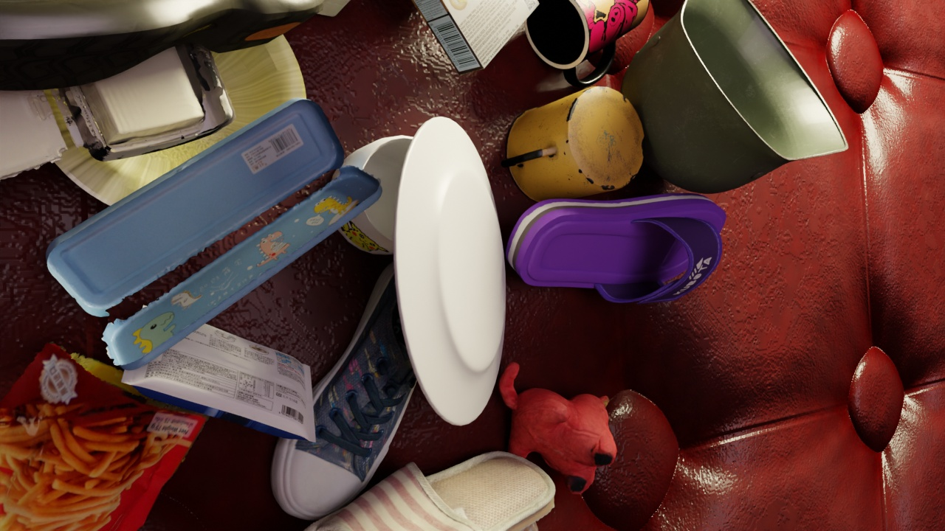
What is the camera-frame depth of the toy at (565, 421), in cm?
65.4
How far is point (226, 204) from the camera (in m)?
0.41
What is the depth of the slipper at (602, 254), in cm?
66.1
